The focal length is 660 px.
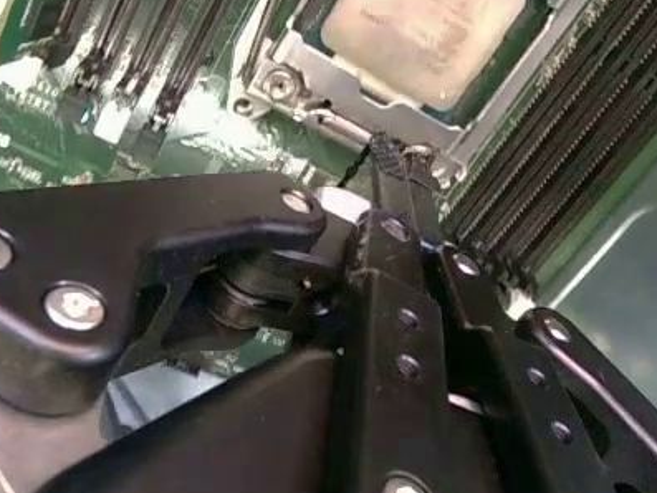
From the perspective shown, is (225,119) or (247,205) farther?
(225,119)

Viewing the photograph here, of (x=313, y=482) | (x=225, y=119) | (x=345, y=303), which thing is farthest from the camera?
(x=225, y=119)

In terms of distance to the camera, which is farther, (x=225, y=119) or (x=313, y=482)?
(x=225, y=119)

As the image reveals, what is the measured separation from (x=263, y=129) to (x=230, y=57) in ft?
0.076

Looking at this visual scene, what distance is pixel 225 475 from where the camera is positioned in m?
0.065

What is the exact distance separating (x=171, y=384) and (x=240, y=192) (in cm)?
16.6

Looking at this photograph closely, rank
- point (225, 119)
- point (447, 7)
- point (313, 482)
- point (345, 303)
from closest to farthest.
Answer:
point (313, 482) < point (345, 303) < point (447, 7) < point (225, 119)

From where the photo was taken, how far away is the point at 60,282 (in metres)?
0.071

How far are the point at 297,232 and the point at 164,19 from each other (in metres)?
0.091

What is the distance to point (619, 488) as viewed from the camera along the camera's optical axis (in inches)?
3.97

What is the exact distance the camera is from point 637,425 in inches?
4.02

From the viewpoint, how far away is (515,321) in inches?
4.71

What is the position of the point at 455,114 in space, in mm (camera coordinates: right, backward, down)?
(36, -183, -37)

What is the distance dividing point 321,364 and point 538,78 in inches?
5.11

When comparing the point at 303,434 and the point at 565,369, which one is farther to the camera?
the point at 565,369

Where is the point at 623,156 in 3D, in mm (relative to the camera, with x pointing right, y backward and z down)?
(90, -197, -28)

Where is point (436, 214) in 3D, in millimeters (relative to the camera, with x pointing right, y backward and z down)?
(24, -143, -7)

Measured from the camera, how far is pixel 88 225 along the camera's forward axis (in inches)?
3.21

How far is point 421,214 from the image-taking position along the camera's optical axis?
0.460ft

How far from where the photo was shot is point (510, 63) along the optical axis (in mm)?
177

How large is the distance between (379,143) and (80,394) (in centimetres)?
10.6

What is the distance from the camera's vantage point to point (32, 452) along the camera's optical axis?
0.064 meters

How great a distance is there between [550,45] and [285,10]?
2.87 inches
